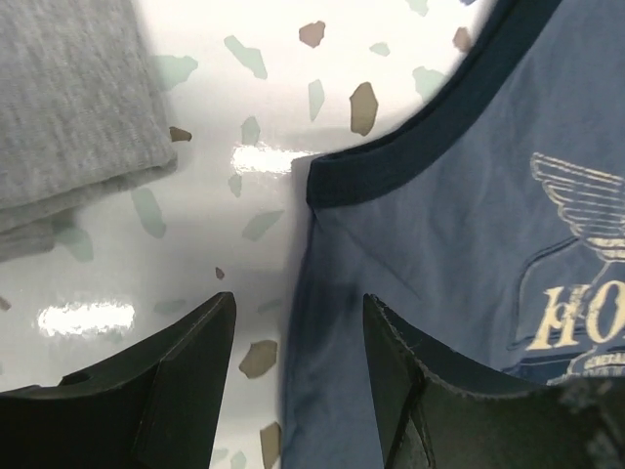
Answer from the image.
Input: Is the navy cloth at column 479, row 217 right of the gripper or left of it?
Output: right
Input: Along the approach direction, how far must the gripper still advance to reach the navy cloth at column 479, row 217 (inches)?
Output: ~1.8 in
